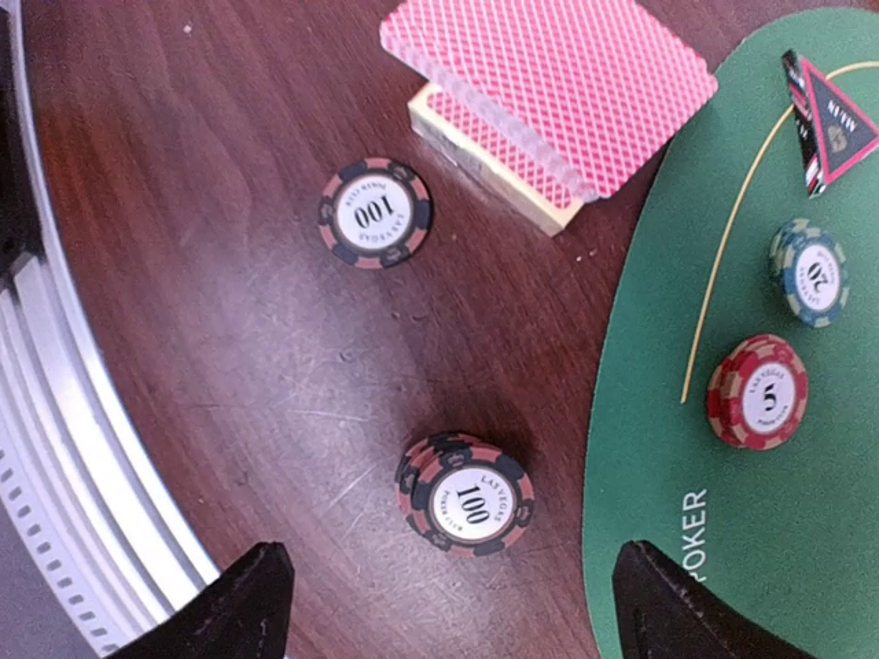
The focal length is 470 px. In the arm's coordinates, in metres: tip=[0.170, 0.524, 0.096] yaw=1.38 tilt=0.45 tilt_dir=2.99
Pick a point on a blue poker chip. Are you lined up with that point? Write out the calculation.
Blue poker chip: pixel (809, 272)
Spot straight below the gripper: (455, 502)
Gap right in the image ≈ 0.141 m
Gap up in the image ≈ 0.076 m
Image right, in the arm's axes = (cos(yaw), sin(yaw)) = (cos(1.38), sin(1.38)) = (0.190, 0.982)
Image up, in the arm's axes = (-sin(yaw), cos(yaw)) = (-0.982, 0.190)
Move = gap right · image right + gap up · image up = 0.141 · (0.190, 0.982) + 0.076 · (-0.982, 0.190) = (-0.048, 0.153) m
New position = tip + move = (0.170, 0.524) + (-0.048, 0.153) = (0.122, 0.677) m
Distance to move = √((-0.048)² + 0.153²) = 0.160 m
Lined up (within 0.02 m)? 0.160 ≥ 0.02, so no
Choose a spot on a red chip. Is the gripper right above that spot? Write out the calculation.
Red chip: pixel (757, 391)
Spot straight below the gripper: (455, 502)
Gap right in the image ≈ 0.110 m
Gap up in the image ≈ 0.030 m
Image right, in the arm's axes = (cos(yaw), sin(yaw)) = (cos(1.38), sin(1.38)) = (0.190, 0.982)
Image up, in the arm's axes = (-sin(yaw), cos(yaw)) = (-0.982, 0.190)
Move = gap right · image right + gap up · image up = 0.110 · (0.190, 0.982) + 0.030 · (-0.982, 0.190) = (-0.009, 0.114) m
New position = tip + move = (0.170, 0.524) + (-0.009, 0.114) = (0.161, 0.638) m
Distance to move = √((-0.009)² + 0.114²) = 0.114 m
Lined up (within 0.02 m)? 0.114 ≥ 0.02, so no
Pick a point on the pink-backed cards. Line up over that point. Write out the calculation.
Pink-backed cards: pixel (550, 83)
Spot straight below the gripper: (455, 502)
Gap right in the image ≈ 0.029 m
Gap up in the image ≈ 0.127 m
Image right, in the arm's axes = (cos(yaw), sin(yaw)) = (cos(1.38), sin(1.38)) = (0.190, 0.982)
Image up, in the arm's axes = (-sin(yaw), cos(yaw)) = (-0.982, 0.190)
Move = gap right · image right + gap up · image up = 0.029 · (0.190, 0.982) + 0.127 · (-0.982, 0.190) = (-0.119, 0.053) m
New position = tip + move = (0.170, 0.524) + (-0.119, 0.053) = (0.051, 0.577) m
Distance to move = √((-0.119)² + 0.053²) = 0.130 m
Already lined up (within 0.02 m)? 0.130 ≥ 0.02, so no
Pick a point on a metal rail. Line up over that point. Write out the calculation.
Metal rail: pixel (55, 453)
Spot straight below the gripper: (455, 502)
Gap right in the image ≈ -0.194 m
Gap up in the image ≈ -0.002 m
Image right, in the arm's axes = (cos(yaw), sin(yaw)) = (cos(1.38), sin(1.38)) = (0.190, 0.982)
Image up, in the arm's axes = (-sin(yaw), cos(yaw)) = (-0.982, 0.190)
Move = gap right · image right + gap up · image up = -0.194 · (0.190, 0.982) + (-0.002) · (-0.982, 0.190) = (-0.035, -0.191) m
New position = tip + move = (0.170, 0.524) + (-0.035, -0.191) = (0.135, 0.333) m
Distance to move = √((-0.035)² + (-0.191)²) = 0.194 m
Already lined up (within 0.02 m)? 0.194 ≥ 0.02, so no
